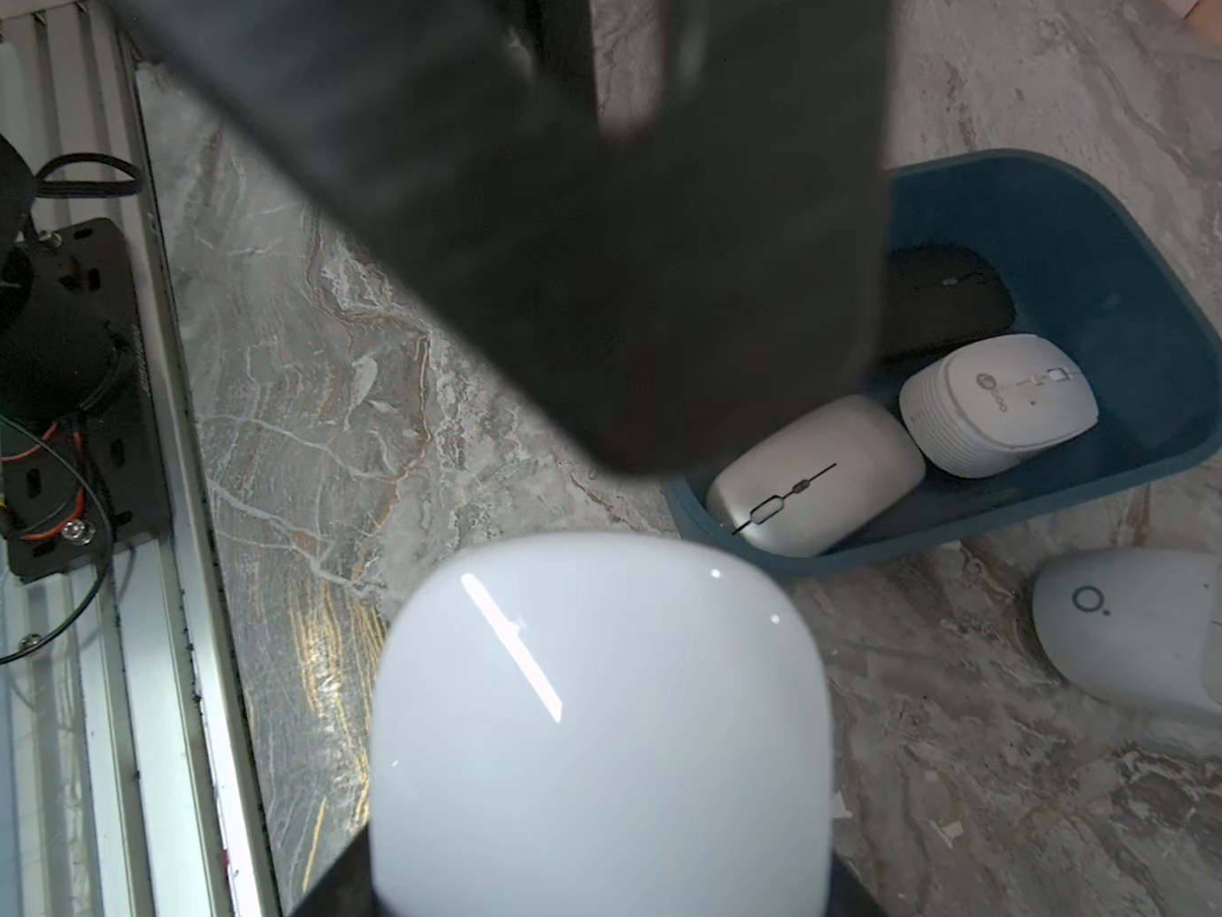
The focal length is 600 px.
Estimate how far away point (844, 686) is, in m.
0.271
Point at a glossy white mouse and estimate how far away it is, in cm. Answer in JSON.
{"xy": [596, 734], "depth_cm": 7.1}
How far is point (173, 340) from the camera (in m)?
0.338
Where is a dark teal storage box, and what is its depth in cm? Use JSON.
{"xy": [1162, 345], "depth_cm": 27.2}
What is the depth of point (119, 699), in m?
0.271
